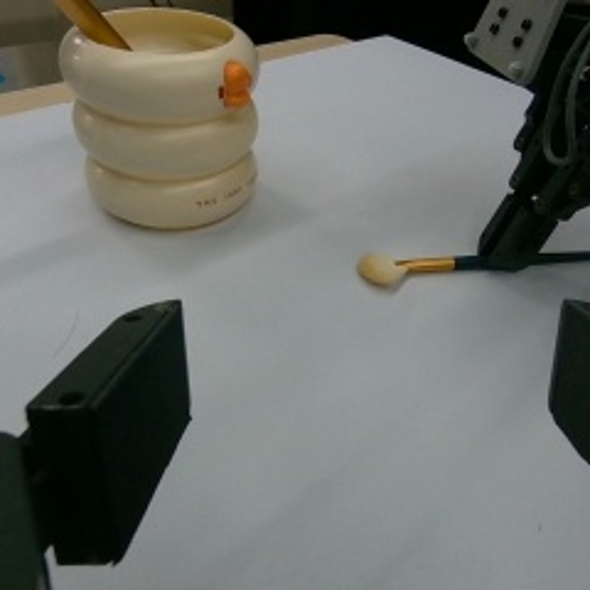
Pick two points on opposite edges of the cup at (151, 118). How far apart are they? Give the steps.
Actual span ≈ 9.8 cm
Endpoints: (72, 118), (256, 118)
Span in the image = 256 - 72 = 184 px
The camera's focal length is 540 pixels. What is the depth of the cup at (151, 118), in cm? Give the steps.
Depth = focal length · actual span / span in the image = 540 · 9.8 / 184 = 28.8 cm
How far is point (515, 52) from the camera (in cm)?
23.2
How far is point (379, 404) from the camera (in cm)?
23.5
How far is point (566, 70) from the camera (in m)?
0.233
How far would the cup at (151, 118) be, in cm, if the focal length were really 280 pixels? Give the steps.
Depth = focal length · actual span / span in the image = 280 · 9.8 / 184 = 14.9 cm
